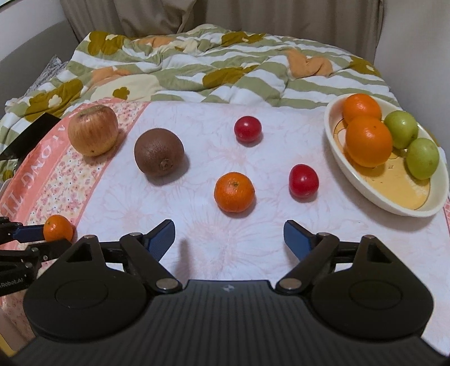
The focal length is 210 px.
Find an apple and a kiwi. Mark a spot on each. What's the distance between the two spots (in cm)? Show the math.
Apple: at (92, 134), depth ≈ 20.9 cm
Kiwi: at (159, 151), depth ≈ 19.7 cm
Offset across the image ≈ 9.7 cm
Depth offset = 20.9 − 19.7 = 1.2 cm
Distance = √(offset across the image² + depth offset²) = √(9.7² + 1.2²) = 9.8 cm
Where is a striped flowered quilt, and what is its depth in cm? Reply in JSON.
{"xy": [213, 64], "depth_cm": 76.1}
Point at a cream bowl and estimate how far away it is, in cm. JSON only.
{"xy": [374, 194], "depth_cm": 15.5}
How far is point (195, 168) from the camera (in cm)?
22.6
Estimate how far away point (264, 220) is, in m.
0.186
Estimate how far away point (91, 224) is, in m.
0.187
